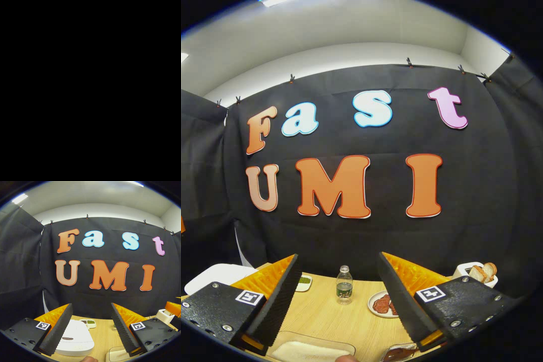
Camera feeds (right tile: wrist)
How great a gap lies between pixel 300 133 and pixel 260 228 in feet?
2.15

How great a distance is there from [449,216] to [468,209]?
0.10 m

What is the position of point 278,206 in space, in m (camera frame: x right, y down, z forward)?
(-0.426, 0.146, 0.740)

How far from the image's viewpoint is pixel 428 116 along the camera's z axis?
0.64 m

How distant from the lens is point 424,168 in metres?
0.63

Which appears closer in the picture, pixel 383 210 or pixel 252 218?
pixel 383 210

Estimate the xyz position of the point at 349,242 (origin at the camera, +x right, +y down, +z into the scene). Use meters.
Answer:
(-0.049, 0.311, 0.673)

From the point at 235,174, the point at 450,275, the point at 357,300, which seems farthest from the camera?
the point at 235,174

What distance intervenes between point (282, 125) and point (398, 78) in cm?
67.3

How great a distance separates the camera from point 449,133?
0.62m

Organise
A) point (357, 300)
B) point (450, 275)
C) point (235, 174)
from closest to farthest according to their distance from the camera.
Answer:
1. point (357, 300)
2. point (450, 275)
3. point (235, 174)

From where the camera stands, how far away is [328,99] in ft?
2.29

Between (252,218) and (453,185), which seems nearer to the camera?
(453,185)

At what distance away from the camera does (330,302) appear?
1.450 ft

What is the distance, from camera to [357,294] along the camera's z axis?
1.661 ft

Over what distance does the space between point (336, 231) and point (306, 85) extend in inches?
34.94

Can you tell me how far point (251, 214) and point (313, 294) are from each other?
0.61 metres

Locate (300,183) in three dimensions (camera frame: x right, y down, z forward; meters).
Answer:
(-0.287, 0.011, 0.716)

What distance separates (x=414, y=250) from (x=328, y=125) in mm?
738

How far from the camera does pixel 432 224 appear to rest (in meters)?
0.61

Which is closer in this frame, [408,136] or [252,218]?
[408,136]

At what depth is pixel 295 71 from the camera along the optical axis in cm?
75.0

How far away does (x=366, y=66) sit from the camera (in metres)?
0.69
